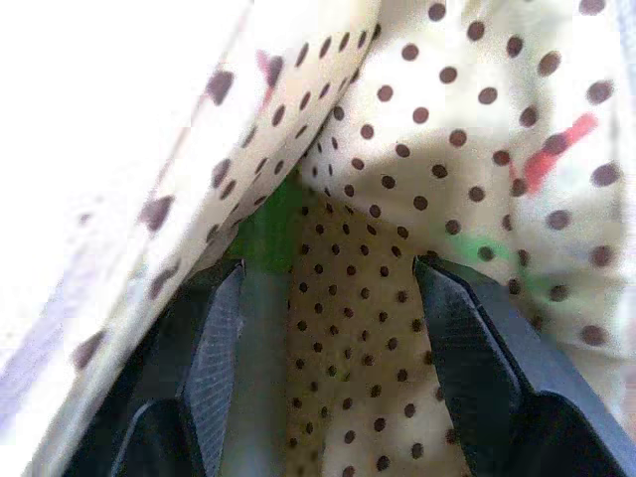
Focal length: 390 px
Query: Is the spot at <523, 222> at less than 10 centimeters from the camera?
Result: yes
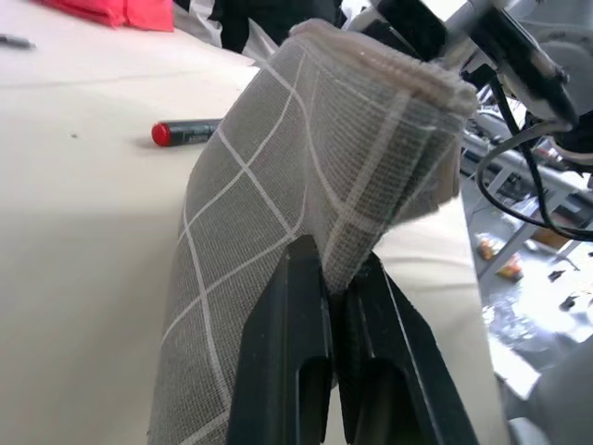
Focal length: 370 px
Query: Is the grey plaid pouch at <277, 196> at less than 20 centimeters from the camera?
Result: yes
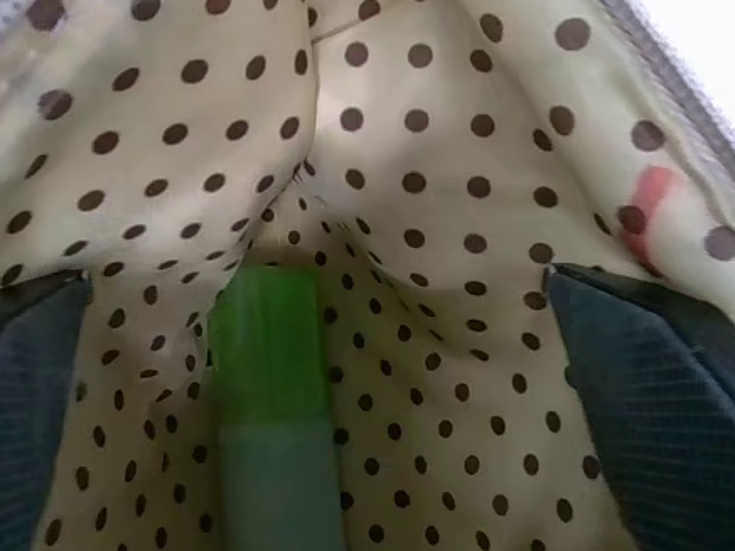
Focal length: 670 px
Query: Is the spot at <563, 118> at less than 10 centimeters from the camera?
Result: yes
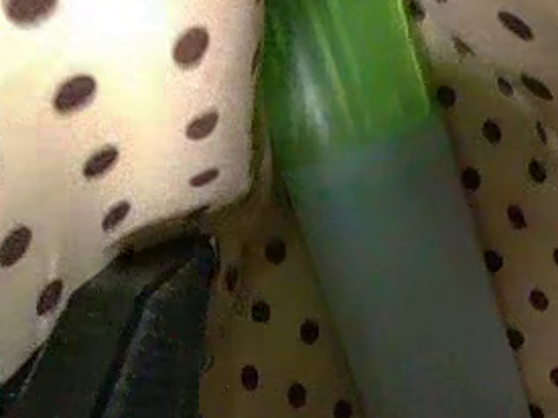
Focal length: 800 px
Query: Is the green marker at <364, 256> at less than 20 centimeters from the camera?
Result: yes
